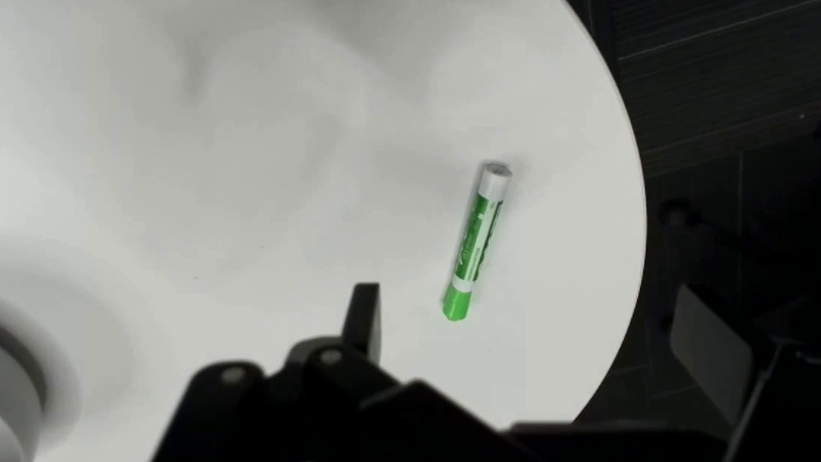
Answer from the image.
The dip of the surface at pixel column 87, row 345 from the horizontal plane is 0°.
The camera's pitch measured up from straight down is 30°.
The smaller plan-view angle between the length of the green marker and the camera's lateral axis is 76°.
